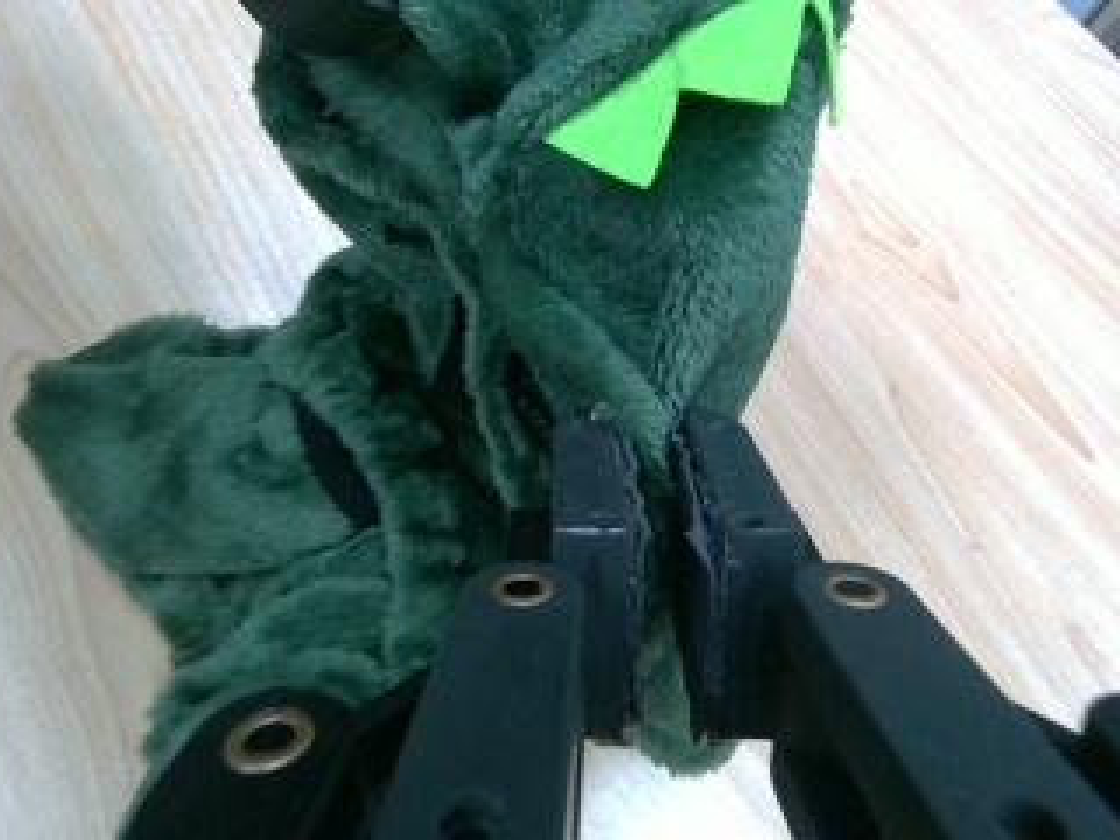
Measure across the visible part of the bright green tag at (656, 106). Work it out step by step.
Physical size ≈ 3.5 cm
Endpoints: (555, 142), (836, 44)
Size in pixels = sqrt((836 - 555)^2 + (142 - 44)^2) = 298 px
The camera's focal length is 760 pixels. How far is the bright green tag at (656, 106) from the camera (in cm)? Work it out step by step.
Distance = focal length * physical size / size in pixels = 760 * 3.5 / 298 = 8.9 cm
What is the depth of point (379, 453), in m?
0.189
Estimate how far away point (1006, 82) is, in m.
0.343
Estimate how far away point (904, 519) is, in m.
0.236
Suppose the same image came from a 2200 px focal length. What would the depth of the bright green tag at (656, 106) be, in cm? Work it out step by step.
Distance = focal length * physical size / size in pixels = 2200 * 3.5 / 298 = 25.8 cm
